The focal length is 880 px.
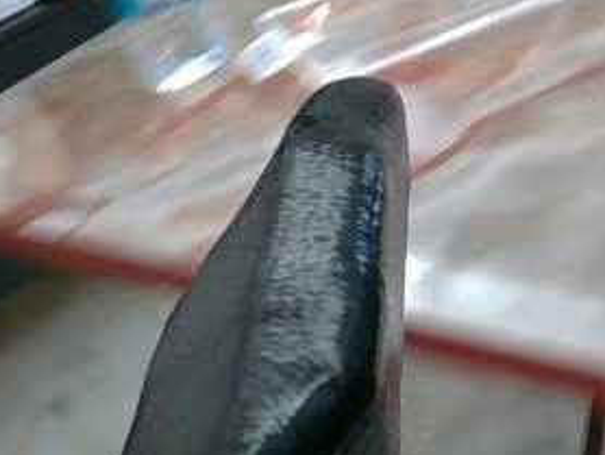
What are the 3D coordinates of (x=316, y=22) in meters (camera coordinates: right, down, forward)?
(0.008, -0.115, 0.500)

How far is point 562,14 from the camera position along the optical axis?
410mm

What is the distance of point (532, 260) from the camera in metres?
0.27

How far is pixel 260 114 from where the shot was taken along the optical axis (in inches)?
16.71

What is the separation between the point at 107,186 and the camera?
1.361ft

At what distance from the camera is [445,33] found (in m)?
0.43

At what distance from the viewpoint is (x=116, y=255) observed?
35.9cm

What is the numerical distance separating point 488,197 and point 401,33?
6.89 inches

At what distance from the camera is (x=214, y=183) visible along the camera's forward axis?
15.05 inches

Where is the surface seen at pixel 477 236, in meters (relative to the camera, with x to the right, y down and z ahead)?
(0.057, 0.003, 0.285)

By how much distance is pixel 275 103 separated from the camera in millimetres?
430

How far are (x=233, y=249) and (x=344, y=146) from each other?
0.01m

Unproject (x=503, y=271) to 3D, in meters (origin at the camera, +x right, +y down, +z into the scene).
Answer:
(0.062, 0.014, 0.268)

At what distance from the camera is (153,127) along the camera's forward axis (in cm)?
45.4

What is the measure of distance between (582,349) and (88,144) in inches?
11.85
